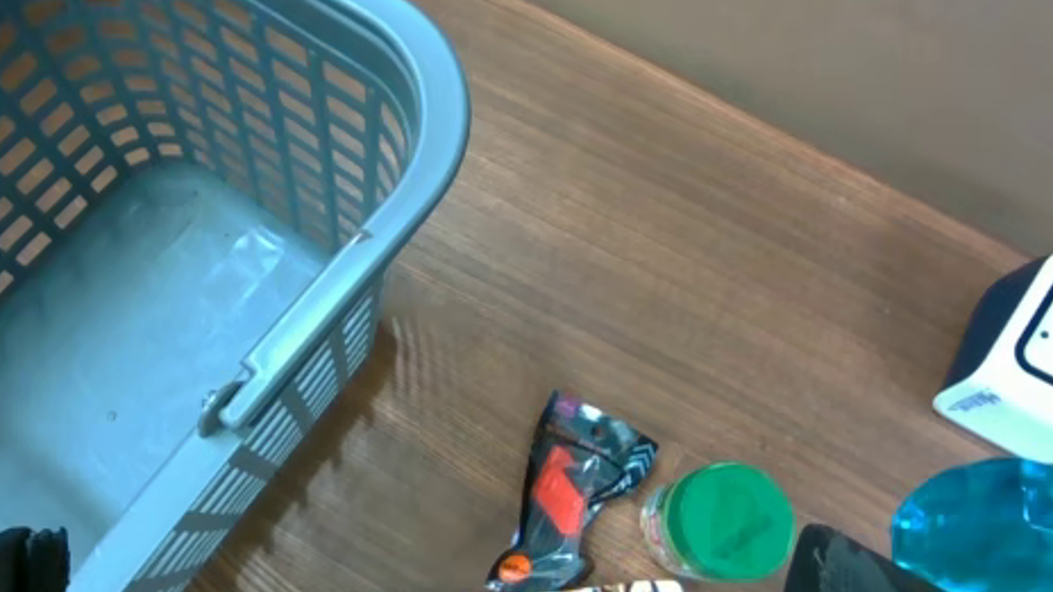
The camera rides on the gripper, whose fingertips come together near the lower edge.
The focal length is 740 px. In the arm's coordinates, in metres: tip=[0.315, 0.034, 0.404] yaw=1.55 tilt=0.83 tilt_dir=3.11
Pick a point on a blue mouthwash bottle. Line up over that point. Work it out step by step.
Blue mouthwash bottle: at (1017, 531)
Spot straight below the gripper: (414, 586)
Gap right in the picture ≈ 0.177 m
Gap up in the picture ≈ 0.014 m
Picture right, in the arm's axes = (cos(yaw), sin(yaw)) = (cos(1.55), sin(1.55)) = (0.021, 1.000)
Picture up, in the arm's axes = (-sin(yaw), cos(yaw)) = (-1.000, 0.021)
Move = gap right × picture right + gap up × picture up = 0.177 × (0.021, 1.000) + 0.014 × (-1.000, 0.021) = (-0.010, 0.177) m
Target = tip + move = (0.315, 0.034) + (-0.010, 0.177) = (0.305, 0.211) m
Distance to move = √((-0.010)² + 0.177²) = 0.177 m
Already lined up (within 0.02 m)? 0.177 ≥ 0.02, so no
